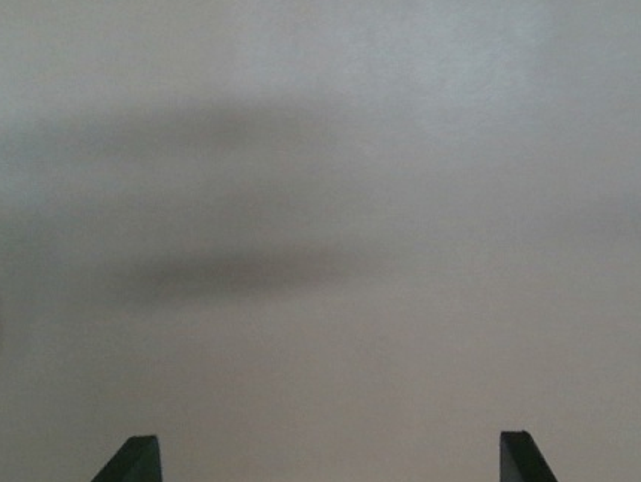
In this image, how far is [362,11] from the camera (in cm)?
37.8

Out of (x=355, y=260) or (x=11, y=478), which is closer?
(x=355, y=260)

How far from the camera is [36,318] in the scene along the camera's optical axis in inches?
17.56

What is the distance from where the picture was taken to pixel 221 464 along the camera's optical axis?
472 millimetres

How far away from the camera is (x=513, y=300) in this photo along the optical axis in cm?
42.6

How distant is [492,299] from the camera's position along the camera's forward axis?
1.398ft

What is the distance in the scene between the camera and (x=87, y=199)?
1.379 feet

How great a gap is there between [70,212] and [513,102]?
1.053 feet

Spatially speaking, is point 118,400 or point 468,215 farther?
point 118,400

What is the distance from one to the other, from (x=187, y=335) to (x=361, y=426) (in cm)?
15.3

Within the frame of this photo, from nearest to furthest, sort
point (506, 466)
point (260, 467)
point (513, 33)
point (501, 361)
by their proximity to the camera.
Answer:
point (506, 466) < point (513, 33) < point (501, 361) < point (260, 467)

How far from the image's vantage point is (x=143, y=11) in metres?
0.386

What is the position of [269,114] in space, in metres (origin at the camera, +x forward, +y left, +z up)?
(0.399, 0.035, 0.087)

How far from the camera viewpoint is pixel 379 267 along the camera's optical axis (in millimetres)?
424

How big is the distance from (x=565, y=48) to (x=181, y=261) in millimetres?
309

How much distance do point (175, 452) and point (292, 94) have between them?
29.5 cm

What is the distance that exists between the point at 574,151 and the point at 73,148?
1.151ft

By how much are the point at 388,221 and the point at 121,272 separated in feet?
0.649

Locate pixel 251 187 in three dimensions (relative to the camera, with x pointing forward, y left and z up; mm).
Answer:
(412, 48, 38)

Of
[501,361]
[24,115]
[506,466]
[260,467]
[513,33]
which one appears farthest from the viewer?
[260,467]

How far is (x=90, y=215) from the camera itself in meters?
0.424

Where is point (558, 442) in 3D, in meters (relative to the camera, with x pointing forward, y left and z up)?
(0.455, -0.193, -0.164)

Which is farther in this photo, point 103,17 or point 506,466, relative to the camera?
point 103,17
